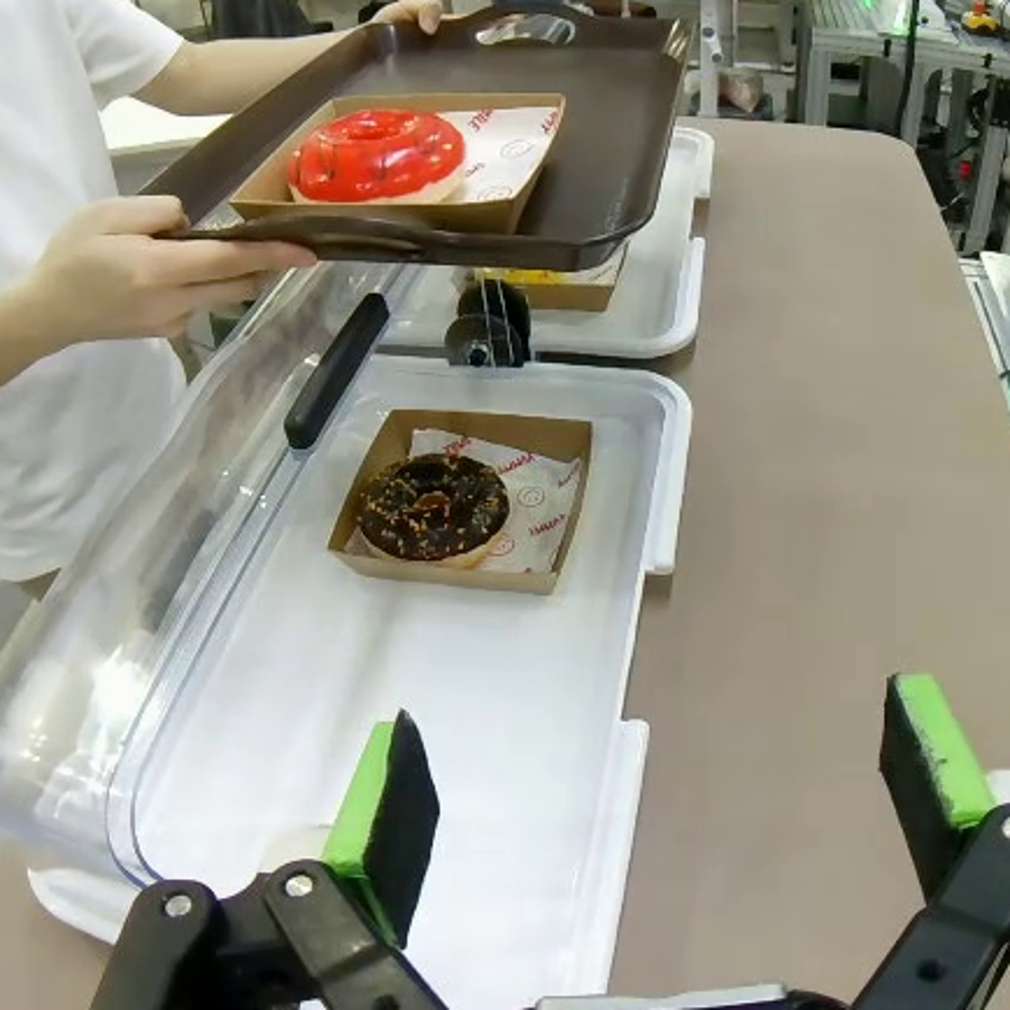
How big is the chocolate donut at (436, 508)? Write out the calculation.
Physical size ≈ 9.3 cm
Opposite edges: (360, 499), (506, 518)
Size in the image = √((506 - 360)² + (518 - 499)²) = 147 px
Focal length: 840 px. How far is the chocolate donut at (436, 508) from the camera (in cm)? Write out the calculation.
Distance from the camera = focal length × physical size / size in the image = 840 × 9.3 / 147 = 53.1 cm
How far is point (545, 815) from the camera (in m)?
0.392
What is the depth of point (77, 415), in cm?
61.9
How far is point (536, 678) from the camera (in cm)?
45.0
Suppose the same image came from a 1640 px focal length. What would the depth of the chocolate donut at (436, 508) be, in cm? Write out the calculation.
Distance from the camera = focal length × physical size / size in the image = 1640 × 9.3 / 147 = 103.8 cm
